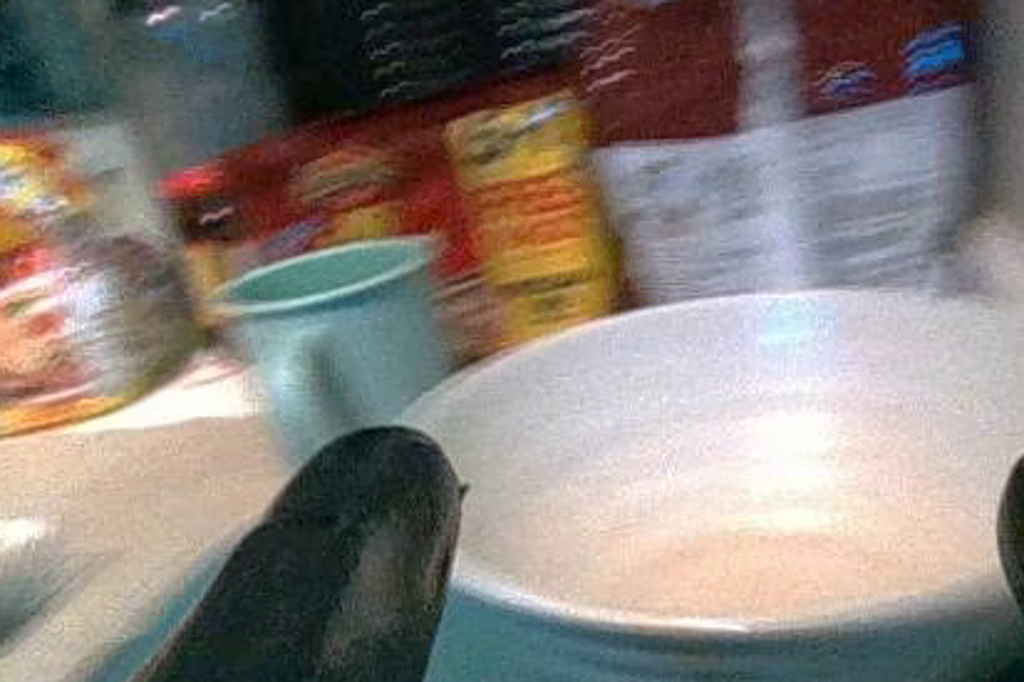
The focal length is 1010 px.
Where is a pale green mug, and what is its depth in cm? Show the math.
Location: (338, 328)
Opposite edges: (256, 376), (432, 296)
Size in pixels = √((432 - 256)² + (376 - 296)²) = 193 px
Physical size ≈ 6.7 cm
Distance = focal length · physical size / size in pixels = 1010 · 6.7 / 193 = 35.1 cm
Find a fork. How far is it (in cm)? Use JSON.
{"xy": [23, 579], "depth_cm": 33.8}
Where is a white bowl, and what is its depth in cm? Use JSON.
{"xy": [727, 522], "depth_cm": 26.1}
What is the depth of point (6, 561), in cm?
34.8
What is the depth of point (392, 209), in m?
0.45
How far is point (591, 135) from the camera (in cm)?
42.9
